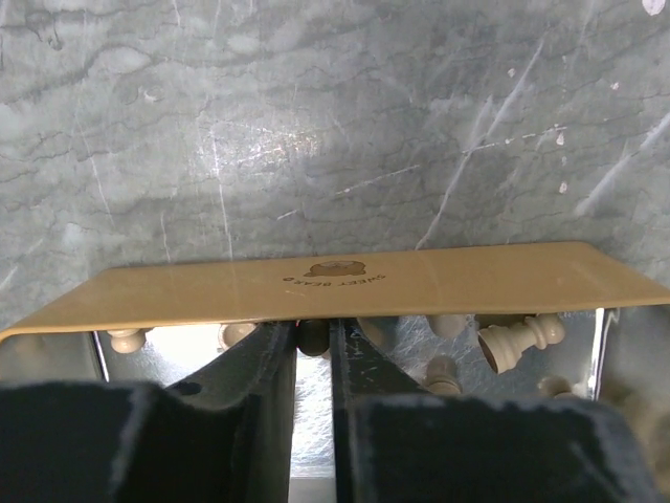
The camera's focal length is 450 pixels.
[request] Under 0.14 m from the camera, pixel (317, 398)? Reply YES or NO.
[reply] NO
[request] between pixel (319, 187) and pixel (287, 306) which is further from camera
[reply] pixel (319, 187)
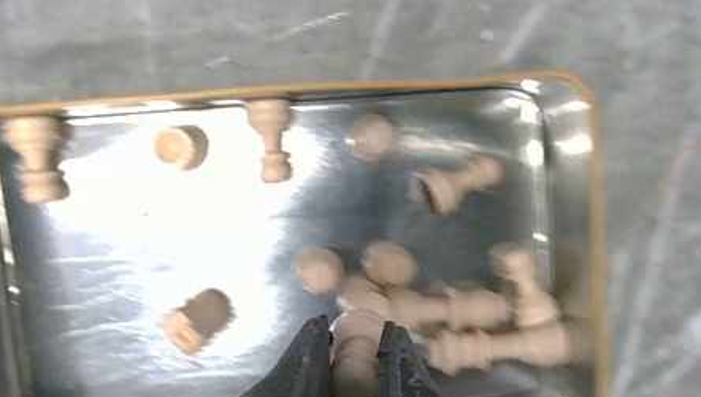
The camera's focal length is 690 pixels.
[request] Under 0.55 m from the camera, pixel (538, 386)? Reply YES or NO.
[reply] YES
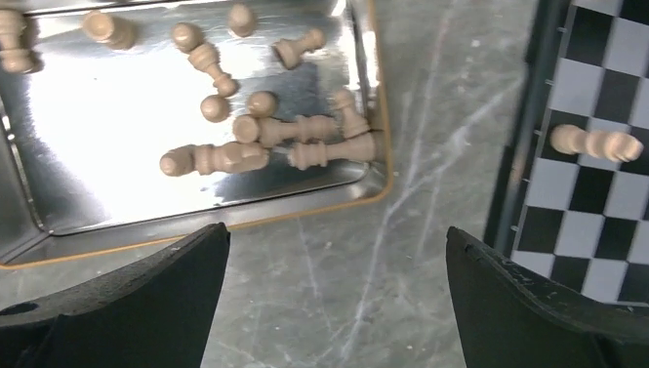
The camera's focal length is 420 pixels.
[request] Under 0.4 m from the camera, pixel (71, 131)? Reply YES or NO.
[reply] YES
